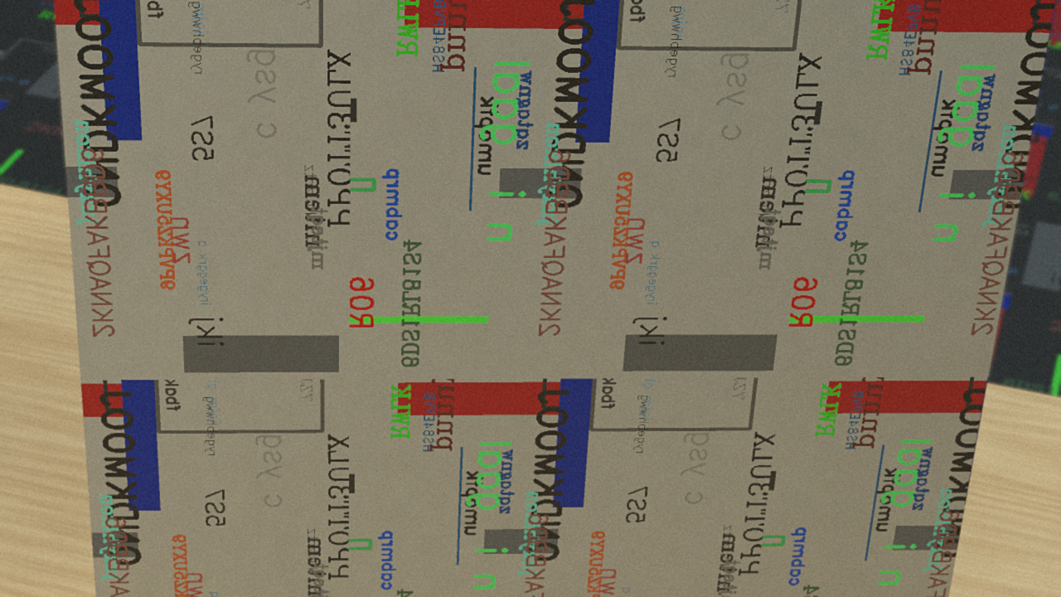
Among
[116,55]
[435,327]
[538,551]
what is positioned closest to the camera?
[116,55]

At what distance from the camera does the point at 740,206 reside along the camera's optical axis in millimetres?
427

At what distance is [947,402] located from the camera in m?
0.45

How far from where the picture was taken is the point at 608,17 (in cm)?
40.5

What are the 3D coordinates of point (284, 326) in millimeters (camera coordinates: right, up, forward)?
(-44, -5, 434)

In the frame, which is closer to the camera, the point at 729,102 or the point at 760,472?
the point at 729,102

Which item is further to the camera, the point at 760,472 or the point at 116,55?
the point at 760,472

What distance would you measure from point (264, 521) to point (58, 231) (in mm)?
263

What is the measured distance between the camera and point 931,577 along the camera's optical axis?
18.79 inches

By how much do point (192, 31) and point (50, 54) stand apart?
179.5 centimetres

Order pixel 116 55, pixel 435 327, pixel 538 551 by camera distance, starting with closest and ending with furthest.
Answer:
pixel 116 55 < pixel 435 327 < pixel 538 551

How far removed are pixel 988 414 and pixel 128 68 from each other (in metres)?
0.31

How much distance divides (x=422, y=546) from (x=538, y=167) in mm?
86

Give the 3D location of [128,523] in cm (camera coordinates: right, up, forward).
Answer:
(-7.5, -4.2, 45.6)

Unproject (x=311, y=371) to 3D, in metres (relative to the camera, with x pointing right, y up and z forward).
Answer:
(-0.040, -0.013, 0.440)

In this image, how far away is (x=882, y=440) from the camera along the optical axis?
0.46m

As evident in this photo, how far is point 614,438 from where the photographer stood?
45.3cm

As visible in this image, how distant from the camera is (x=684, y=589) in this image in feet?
1.56

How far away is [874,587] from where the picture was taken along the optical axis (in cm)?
47.8

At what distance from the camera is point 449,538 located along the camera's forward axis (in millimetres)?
464

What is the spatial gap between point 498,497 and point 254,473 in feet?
0.15

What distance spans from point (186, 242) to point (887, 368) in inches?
5.12

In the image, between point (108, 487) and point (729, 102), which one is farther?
point (108, 487)
